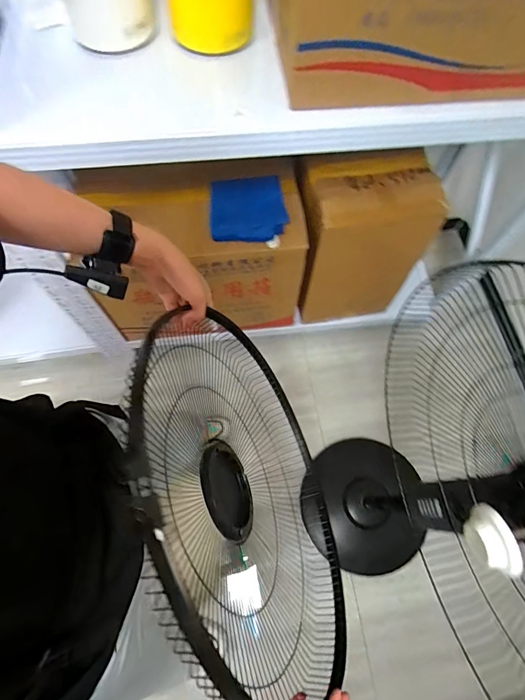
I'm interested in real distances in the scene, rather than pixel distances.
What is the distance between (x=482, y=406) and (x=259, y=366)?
0.38 m

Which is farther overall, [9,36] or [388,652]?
[388,652]

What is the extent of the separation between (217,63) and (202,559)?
84.1 centimetres

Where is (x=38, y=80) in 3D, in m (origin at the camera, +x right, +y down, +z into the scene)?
(-0.462, -0.555, 0.795)

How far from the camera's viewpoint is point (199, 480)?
1.574ft

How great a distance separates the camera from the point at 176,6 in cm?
73.0

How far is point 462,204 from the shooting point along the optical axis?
1.43 meters

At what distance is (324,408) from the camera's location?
4.754 ft

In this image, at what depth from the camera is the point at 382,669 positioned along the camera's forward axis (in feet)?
3.88

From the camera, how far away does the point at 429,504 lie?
0.73 meters

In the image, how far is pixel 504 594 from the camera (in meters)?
0.48

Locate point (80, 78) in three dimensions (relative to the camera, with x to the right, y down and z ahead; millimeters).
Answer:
(-372, -553, 788)

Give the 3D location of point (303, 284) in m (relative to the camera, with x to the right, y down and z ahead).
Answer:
(0.121, -0.192, 1.134)

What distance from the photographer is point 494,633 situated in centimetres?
89.0

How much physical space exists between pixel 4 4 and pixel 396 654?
1990 millimetres

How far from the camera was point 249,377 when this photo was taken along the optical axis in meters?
0.72

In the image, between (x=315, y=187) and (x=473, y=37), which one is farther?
(x=315, y=187)

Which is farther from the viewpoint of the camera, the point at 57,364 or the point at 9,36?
the point at 57,364

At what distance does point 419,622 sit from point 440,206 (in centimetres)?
123.4

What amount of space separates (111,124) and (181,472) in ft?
2.67

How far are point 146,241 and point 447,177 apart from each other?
128.9cm

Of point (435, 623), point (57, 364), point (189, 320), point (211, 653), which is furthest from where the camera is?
point (57, 364)

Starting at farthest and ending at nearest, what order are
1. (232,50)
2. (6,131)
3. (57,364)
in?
(57,364) → (6,131) → (232,50)
